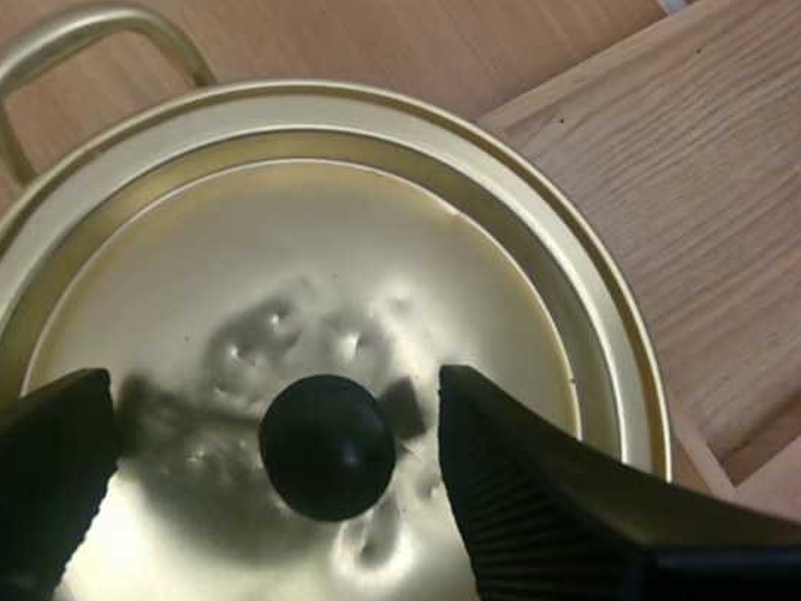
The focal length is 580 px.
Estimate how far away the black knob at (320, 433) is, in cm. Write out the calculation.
True size ~ 2.6 cm
Edge pixels: (298, 382), (356, 514)
Size in pixels = sqrt((356 - 298)**2 + (514 - 382)**2) = 144 px
Depth = focal length * true size / size in pixels = 580 * 2.6 / 144 = 10.5 cm
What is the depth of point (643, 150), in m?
0.232
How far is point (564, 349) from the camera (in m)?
0.147
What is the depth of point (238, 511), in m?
0.123
